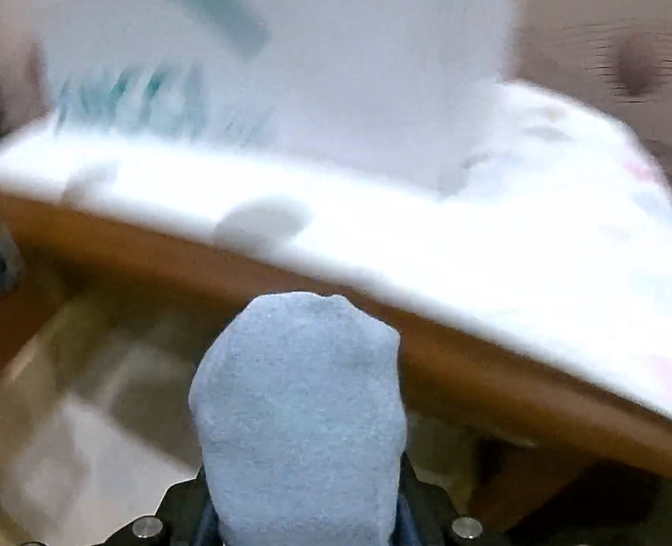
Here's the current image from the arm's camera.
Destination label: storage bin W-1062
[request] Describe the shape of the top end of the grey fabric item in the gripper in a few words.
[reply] rounded, slightly uneven
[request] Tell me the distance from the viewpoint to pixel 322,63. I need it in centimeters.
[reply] 13.7 cm
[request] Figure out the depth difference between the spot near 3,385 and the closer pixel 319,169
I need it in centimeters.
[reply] 9.1 cm
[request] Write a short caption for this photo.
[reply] Gripper holding grey fabric near furniture
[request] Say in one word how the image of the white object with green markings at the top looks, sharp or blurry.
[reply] blurry
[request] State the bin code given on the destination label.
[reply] W-1062
